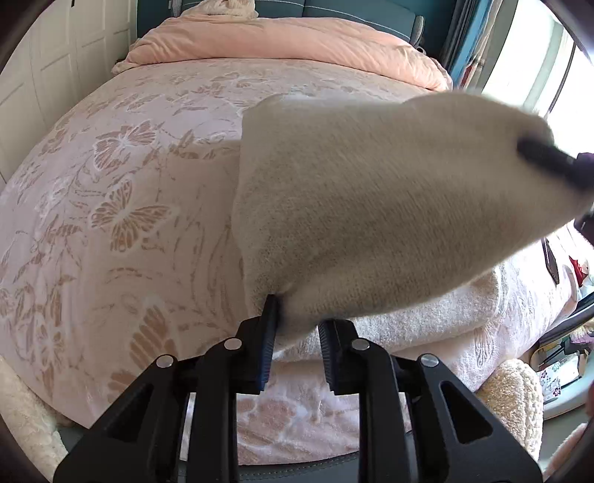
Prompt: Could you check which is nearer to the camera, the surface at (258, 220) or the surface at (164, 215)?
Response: The surface at (258, 220) is closer to the camera.

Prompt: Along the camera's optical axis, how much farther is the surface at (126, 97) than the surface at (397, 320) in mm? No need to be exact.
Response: Around 215 millimeters, I think.

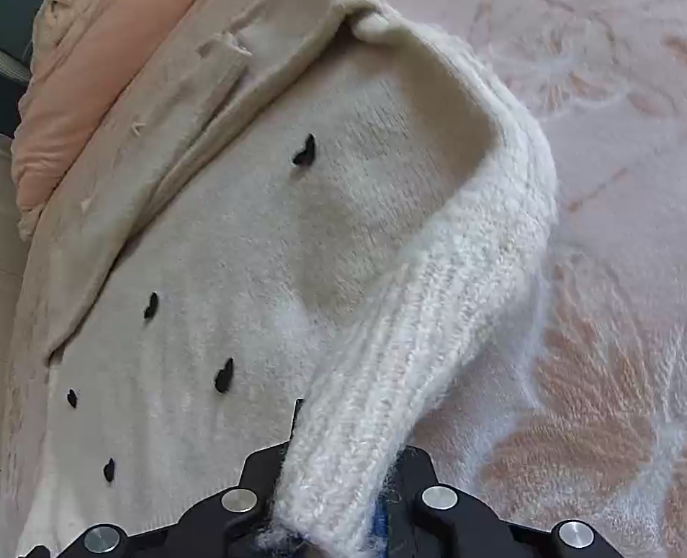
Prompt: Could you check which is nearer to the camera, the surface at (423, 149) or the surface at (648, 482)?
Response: The surface at (648, 482) is closer to the camera.

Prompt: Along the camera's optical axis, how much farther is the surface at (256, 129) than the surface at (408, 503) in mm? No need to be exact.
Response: Around 215 millimeters, I think.

